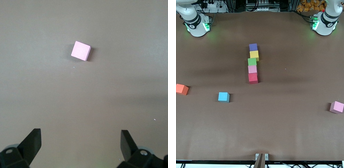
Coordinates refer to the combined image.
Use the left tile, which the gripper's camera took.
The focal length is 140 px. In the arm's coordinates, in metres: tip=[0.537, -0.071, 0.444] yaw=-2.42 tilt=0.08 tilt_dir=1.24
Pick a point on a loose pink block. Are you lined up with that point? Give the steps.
Loose pink block: pixel (80, 51)
Spot straight below the gripper: (94, 86)
Error right in the image ≈ -0.047 m
Error up in the image ≈ 0.148 m
Image right, in the arm's axes = (cos(yaw), sin(yaw)) = (cos(-2.42), sin(-2.42)) = (-0.751, -0.661)
Image up, in the arm's axes = (-sin(yaw), cos(yaw)) = (0.661, -0.751)
Move = error right × image right + error up × image up = -0.047 × (-0.751, -0.661) + 0.148 × (0.661, -0.751) = (0.133, -0.080) m
Target = tip + move = (0.537, -0.071) + (0.133, -0.080) = (0.670, -0.151) m
Length of the move = √(0.133² + (-0.080)²) = 0.155 m
Lined up (within 0.02 m)? 0.155 ≥ 0.02, so no
